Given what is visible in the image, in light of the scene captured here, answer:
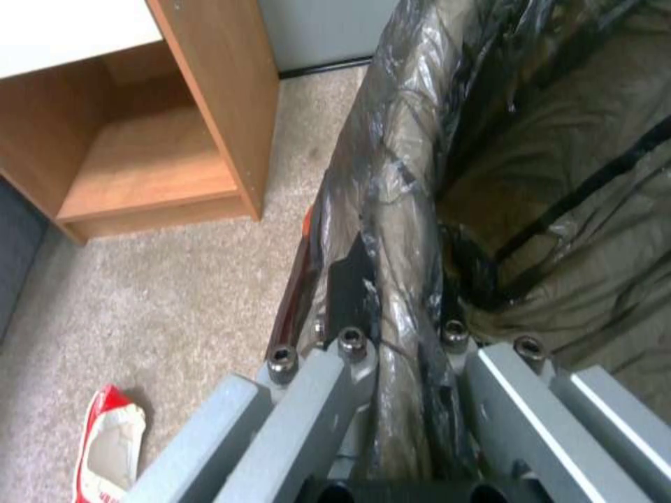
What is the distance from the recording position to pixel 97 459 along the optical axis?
436mm

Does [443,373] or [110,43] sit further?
[110,43]

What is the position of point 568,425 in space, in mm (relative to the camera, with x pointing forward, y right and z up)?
(74, 50, -27)

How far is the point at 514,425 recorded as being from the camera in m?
0.08

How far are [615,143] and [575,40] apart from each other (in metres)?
0.06

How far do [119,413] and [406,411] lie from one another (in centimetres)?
51.4

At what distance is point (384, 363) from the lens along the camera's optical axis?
10.1 centimetres

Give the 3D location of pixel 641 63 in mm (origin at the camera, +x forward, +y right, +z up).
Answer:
(191, 170, 81)

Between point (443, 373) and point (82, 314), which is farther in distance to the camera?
point (82, 314)

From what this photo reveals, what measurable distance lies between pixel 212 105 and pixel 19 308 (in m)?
0.52

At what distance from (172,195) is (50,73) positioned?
1.044 ft

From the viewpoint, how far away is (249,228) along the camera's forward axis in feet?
2.10

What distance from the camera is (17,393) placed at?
584 mm

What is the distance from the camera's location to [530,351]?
3.96 inches

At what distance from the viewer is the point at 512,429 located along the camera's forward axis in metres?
0.08

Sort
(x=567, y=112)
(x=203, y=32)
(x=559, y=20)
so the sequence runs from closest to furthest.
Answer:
1. (x=559, y=20)
2. (x=567, y=112)
3. (x=203, y=32)

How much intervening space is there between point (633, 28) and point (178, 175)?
635 millimetres

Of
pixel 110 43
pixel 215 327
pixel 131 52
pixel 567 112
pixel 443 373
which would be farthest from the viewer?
pixel 131 52

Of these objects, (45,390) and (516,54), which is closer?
(516,54)

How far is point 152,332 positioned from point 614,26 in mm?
636

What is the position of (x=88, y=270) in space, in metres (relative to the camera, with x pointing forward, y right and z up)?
(0.674, -0.483, -0.017)

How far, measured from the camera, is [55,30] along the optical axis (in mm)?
414

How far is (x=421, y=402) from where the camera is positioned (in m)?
0.10
